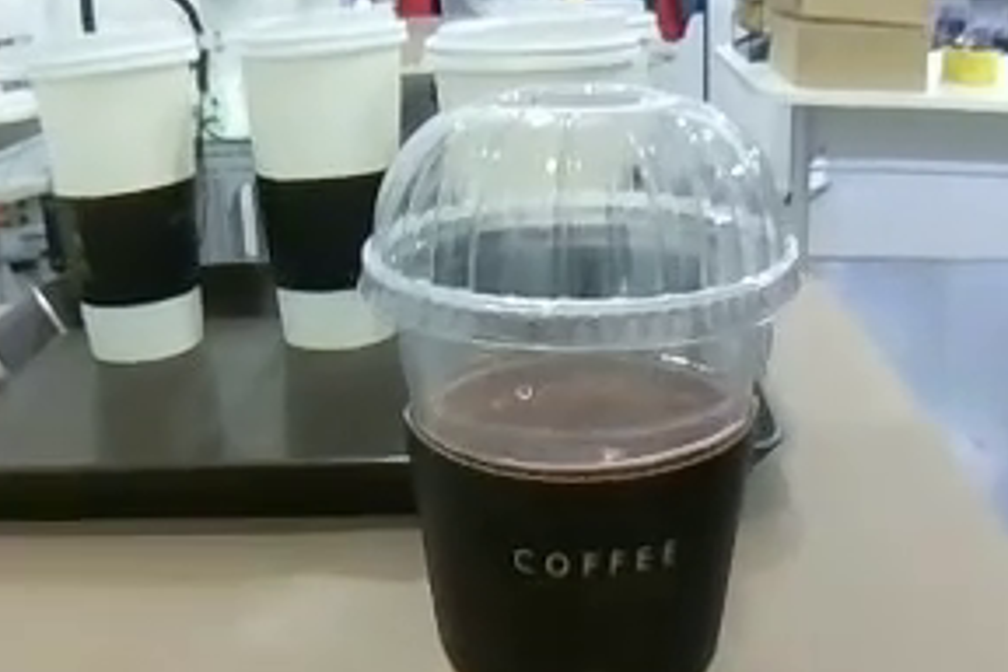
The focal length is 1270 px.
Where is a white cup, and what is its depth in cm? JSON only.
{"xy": [320, 75], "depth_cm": 58.4}
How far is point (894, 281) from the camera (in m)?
3.917
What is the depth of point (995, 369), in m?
3.118
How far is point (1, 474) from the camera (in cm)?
46.8
